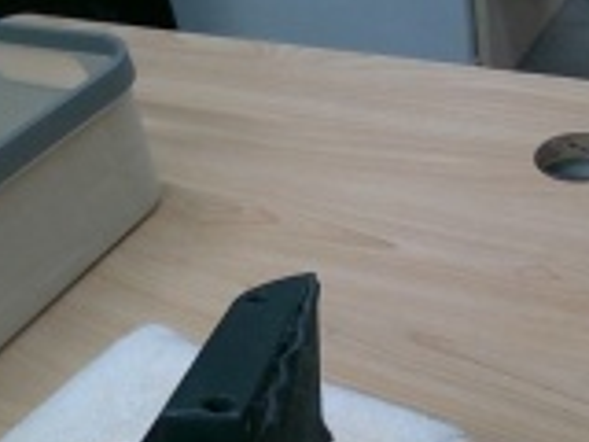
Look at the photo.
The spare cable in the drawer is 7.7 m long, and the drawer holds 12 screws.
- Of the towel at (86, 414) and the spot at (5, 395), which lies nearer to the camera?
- Between the spot at (5, 395) and the towel at (86, 414), the nearer to the camera turns out to be the towel at (86, 414).
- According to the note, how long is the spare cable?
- 7.7 m
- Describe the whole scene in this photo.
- A light wood-grain tabletop fills most of the view, with a pale container with a grey-blue rim on the left and a round hole in the table on the right. A dark gripper part with holes in it rises from the bottom edge, in front of a flat white item. The background is blurry, with a pale panel and darker areas.
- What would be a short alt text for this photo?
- Dark gripper tip above a wooden table
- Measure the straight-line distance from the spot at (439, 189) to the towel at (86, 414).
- The segment joining the spot at (439, 189) and the towel at (86, 414) has a length of 226 mm.
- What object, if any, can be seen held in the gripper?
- No held object can be seen in the gripper.
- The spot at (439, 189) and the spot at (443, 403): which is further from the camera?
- Of the spot at (439, 189) and the spot at (443, 403), the camera is farther from the spot at (439, 189).
